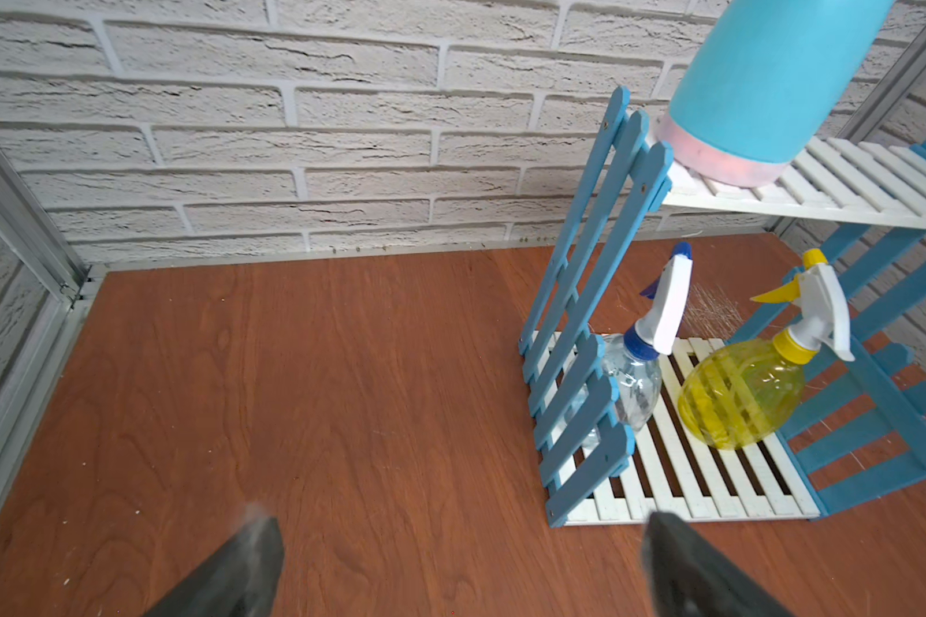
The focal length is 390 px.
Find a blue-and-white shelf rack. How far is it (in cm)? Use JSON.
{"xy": [862, 186], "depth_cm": 27.8}
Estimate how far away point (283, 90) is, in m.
0.427
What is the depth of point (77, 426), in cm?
37.2
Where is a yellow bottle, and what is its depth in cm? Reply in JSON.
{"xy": [742, 390], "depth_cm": 38.7}
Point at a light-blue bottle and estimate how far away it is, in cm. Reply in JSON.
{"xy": [792, 36], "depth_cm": 19.9}
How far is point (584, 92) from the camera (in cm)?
51.8
